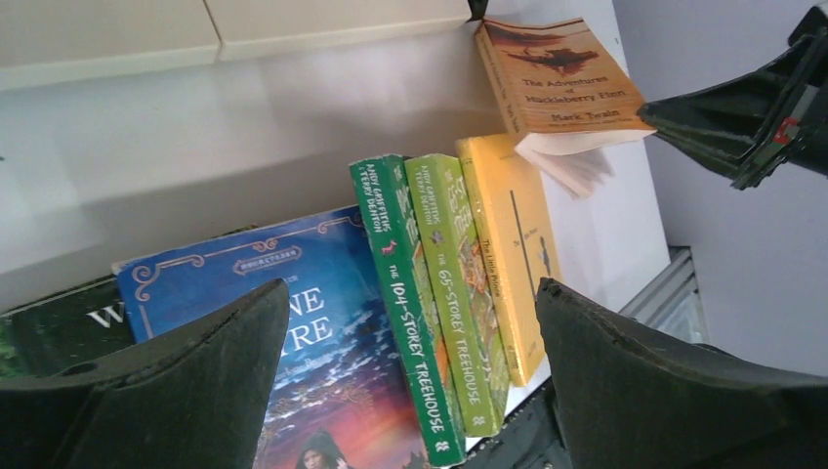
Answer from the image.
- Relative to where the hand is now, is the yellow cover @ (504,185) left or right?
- Right, no doubt.
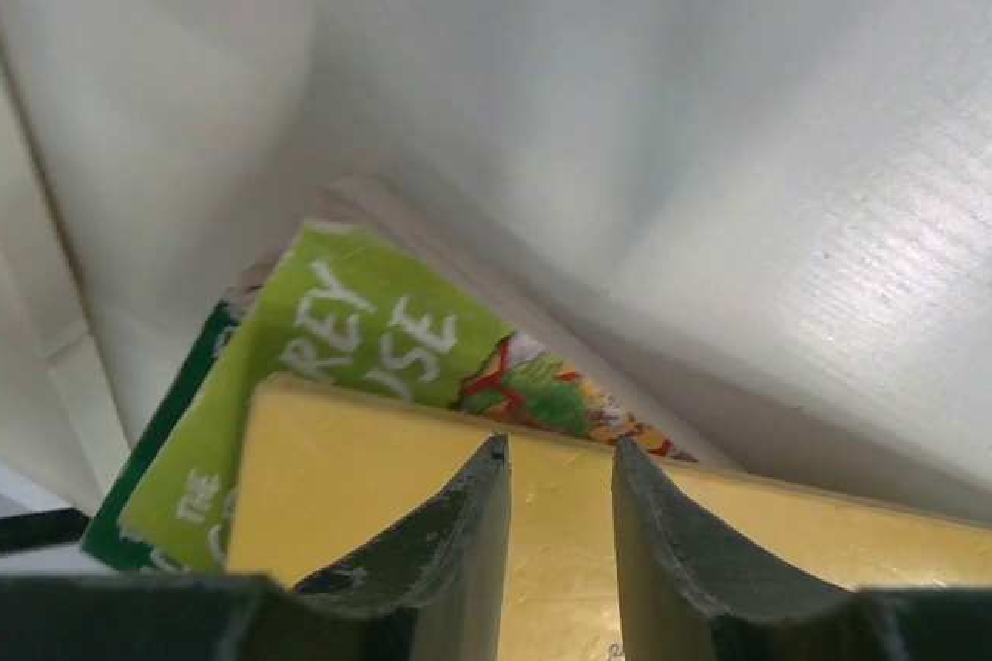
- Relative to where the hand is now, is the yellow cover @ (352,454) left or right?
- Left, no doubt.
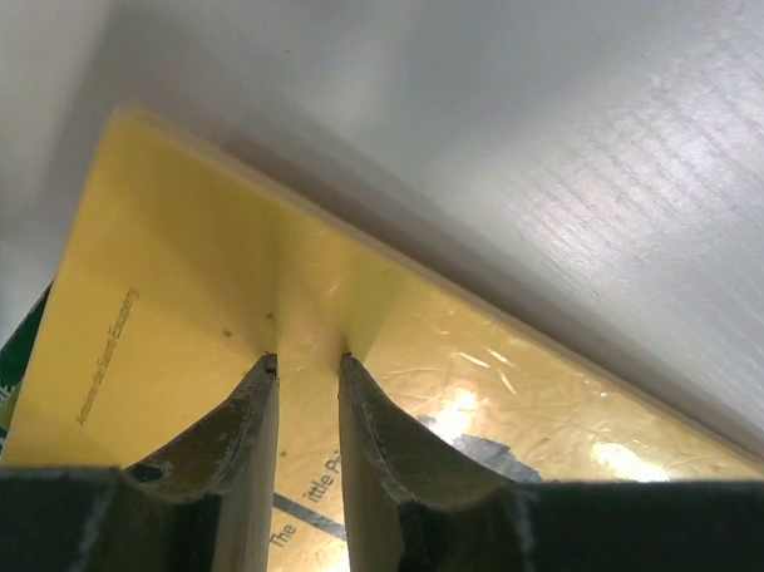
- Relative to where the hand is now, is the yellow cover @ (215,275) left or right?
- Left, no doubt.
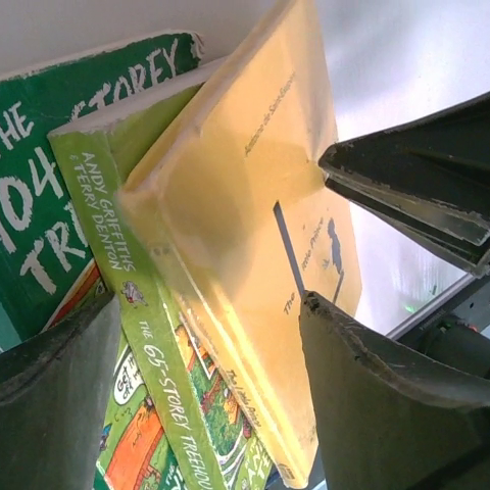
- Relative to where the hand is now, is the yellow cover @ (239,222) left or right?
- Right, no doubt.
